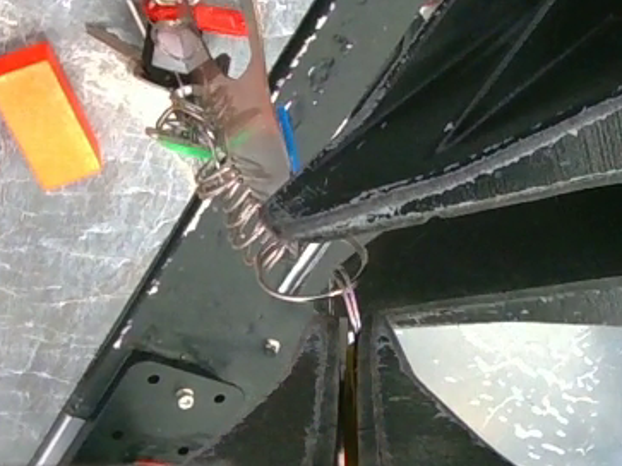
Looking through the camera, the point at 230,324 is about 395 millimetres away.
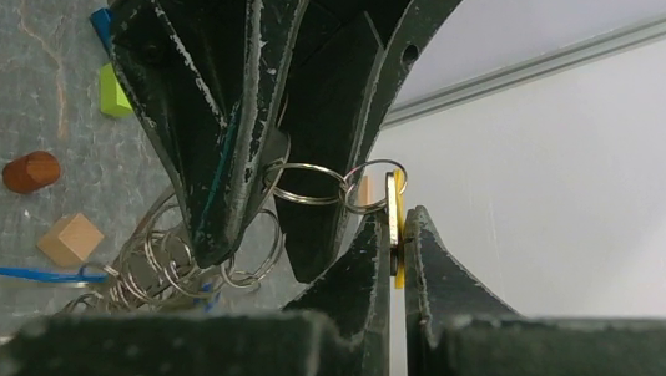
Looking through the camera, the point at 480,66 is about 936 millimetres away.
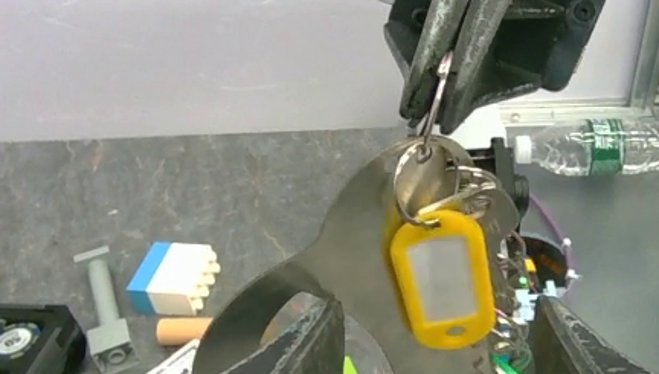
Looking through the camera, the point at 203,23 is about 832 millimetres away.
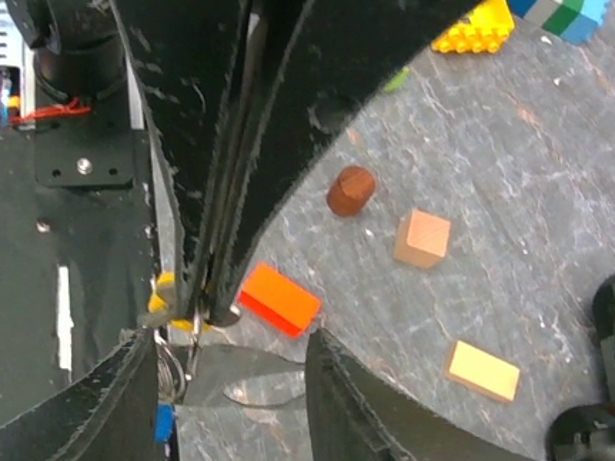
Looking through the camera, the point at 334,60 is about 94 millimetres away.
